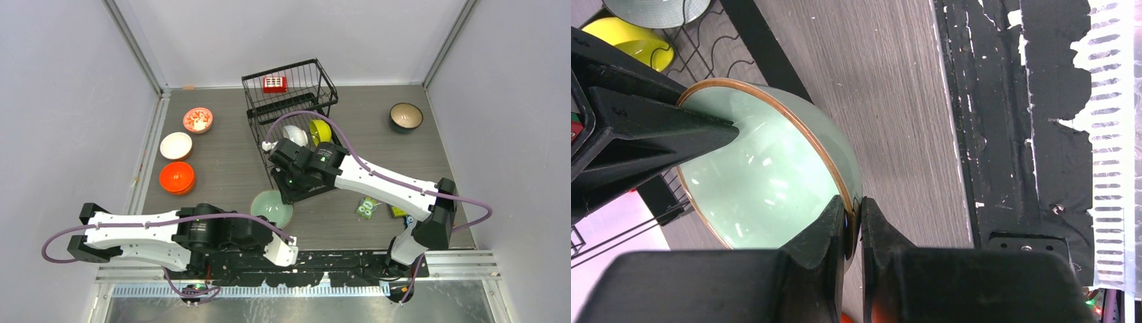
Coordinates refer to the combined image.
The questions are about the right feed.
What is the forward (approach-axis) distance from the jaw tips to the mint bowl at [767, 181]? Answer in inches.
Around 1.2 in forward.
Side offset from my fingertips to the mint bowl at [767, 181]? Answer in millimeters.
Looks like 56 mm to the left.
